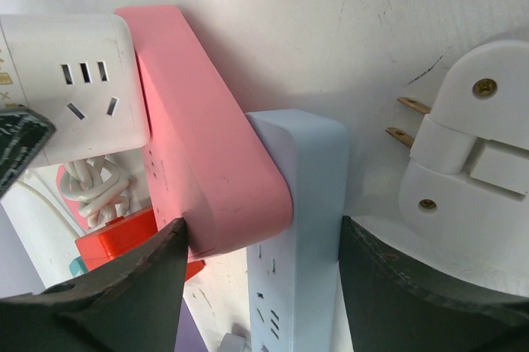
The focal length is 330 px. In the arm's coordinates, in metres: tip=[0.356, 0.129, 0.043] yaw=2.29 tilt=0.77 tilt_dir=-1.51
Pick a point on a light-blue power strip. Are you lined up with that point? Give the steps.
Light-blue power strip: pixel (299, 229)
Spot straight below the gripper: (265, 224)
Offset right in the image: about 0.024 m
Offset up in the image: about 0.012 m
Image right, in the arm's axes = (cos(yaw), sin(yaw)) = (cos(2.29), sin(2.29)) = (-0.659, 0.752)
Image up, in the arm's axes = (-sin(yaw), cos(yaw)) = (-0.752, -0.659)
Move = offset right * image right + offset up * image up = 0.024 * (-0.659, 0.752) + 0.012 * (-0.752, -0.659) = (-0.025, 0.010) m
Goal = tip + move = (0.356, 0.129) + (-0.025, 0.010) = (0.331, 0.139) m
Length of the move = sqrt((-0.025)^2 + 0.010^2) = 0.027 m
Lined up (within 0.02 m)? 0.027 >= 0.02, so no
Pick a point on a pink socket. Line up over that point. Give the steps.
Pink socket: pixel (205, 137)
Spot straight below the gripper: (265, 224)
Offset right in the image: about -0.013 m
Offset up in the image: about 0.043 m
Image right, in the arm's axes = (cos(yaw), sin(yaw)) = (cos(2.29), sin(2.29)) = (-0.659, 0.752)
Image up, in the arm's axes = (-sin(yaw), cos(yaw)) = (-0.752, -0.659)
Move = offset right * image right + offset up * image up = -0.013 * (-0.659, 0.752) + 0.043 * (-0.752, -0.659) = (-0.024, -0.038) m
Goal = tip + move = (0.356, 0.129) + (-0.024, -0.038) = (0.332, 0.091) m
Length of the move = sqrt((-0.024)^2 + (-0.038)^2) = 0.045 m
Lined up to begin with (within 0.02 m)? 0.045 >= 0.02, so no
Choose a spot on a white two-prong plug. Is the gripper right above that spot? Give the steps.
White two-prong plug: pixel (493, 152)
Spot straight below the gripper: (265, 224)
Offset right in the image: about 0.075 m
Offset up in the image: about 0.048 m
Image right, in the arm's axes = (cos(yaw), sin(yaw)) = (cos(2.29), sin(2.29)) = (-0.659, 0.752)
Image up, in the arm's axes = (-sin(yaw), cos(yaw)) = (-0.752, -0.659)
Move = offset right * image right + offset up * image up = 0.075 * (-0.659, 0.752) + 0.048 * (-0.752, -0.659) = (-0.086, 0.025) m
Goal = tip + move = (0.356, 0.129) + (-0.086, 0.025) = (0.270, 0.154) m
Length of the move = sqrt((-0.086)^2 + 0.025^2) = 0.090 m
Lined up (within 0.02 m)? 0.090 >= 0.02, so no
